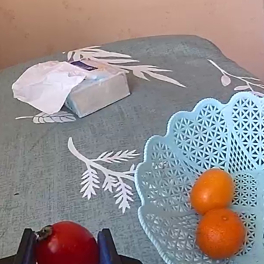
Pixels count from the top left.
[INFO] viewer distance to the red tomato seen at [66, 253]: 0.101 m
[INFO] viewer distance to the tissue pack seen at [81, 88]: 0.363 m
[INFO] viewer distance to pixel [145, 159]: 0.225 m
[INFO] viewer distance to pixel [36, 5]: 1.048 m
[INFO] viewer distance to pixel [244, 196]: 0.231 m
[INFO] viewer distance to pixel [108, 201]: 0.252 m
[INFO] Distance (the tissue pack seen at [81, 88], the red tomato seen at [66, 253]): 0.287 m
